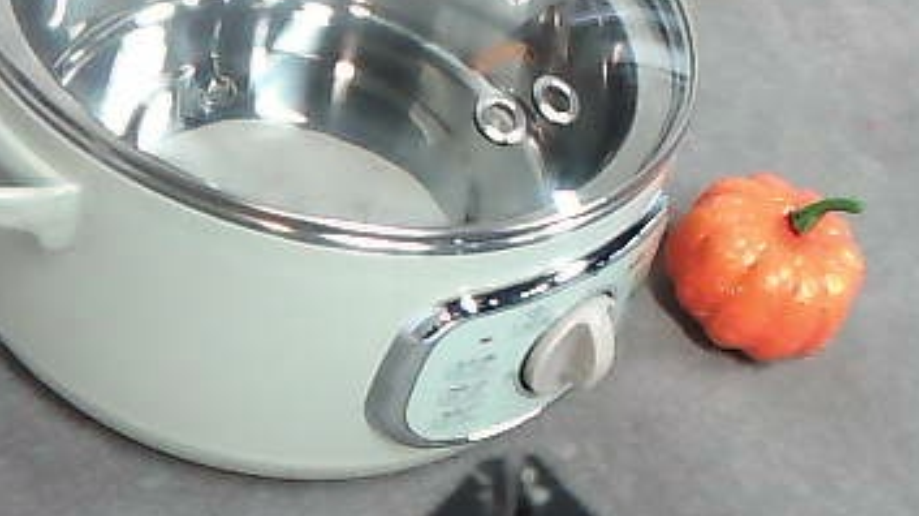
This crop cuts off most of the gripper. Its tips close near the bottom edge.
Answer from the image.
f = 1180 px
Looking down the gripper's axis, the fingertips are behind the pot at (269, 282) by 17.4 centimeters.
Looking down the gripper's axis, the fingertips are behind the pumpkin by 33.2 centimeters.
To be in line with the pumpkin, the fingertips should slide 10.3 centimeters right.
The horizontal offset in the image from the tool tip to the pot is 6.4 centimeters left.
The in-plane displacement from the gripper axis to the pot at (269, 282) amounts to 6.4 centimeters left and 4.4 centimeters down.
